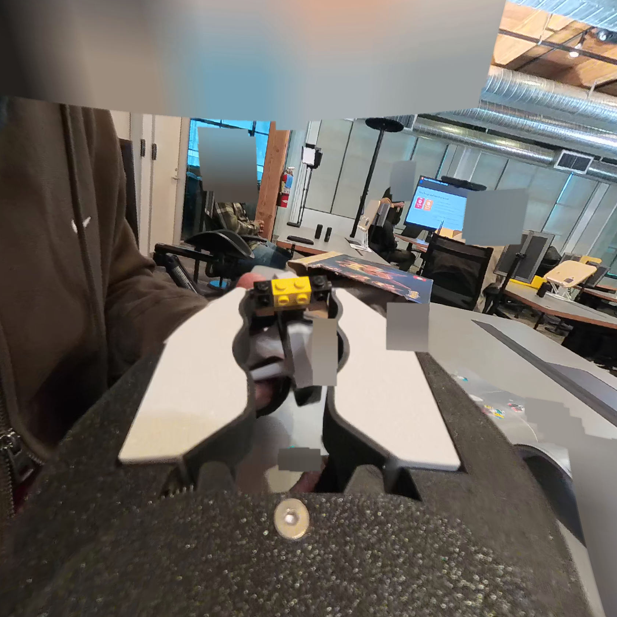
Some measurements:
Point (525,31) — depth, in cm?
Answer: 332.4 cm
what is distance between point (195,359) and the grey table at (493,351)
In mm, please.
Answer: 640 mm
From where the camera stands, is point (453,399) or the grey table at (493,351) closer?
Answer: point (453,399)
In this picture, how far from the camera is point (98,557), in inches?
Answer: 1.7 in
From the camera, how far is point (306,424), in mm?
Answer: 279 mm
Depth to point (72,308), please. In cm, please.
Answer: 19.6 cm
